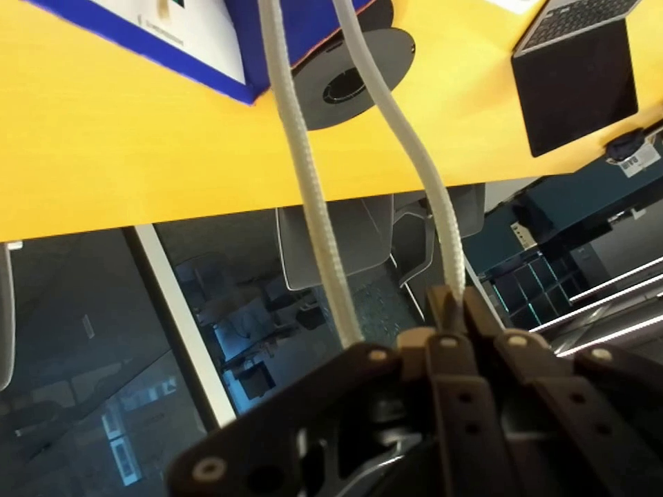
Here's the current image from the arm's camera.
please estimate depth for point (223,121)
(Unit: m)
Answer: 0.762 m from the camera.
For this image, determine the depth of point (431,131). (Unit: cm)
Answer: Approximately 117.1 cm.
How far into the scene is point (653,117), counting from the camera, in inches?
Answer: It's about 96.9 in away.
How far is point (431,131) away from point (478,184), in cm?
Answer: Looks like 94.2 cm.
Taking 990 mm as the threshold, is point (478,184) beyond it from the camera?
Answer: yes
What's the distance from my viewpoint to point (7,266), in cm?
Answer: Roughly 77.4 cm from the viewpoint.
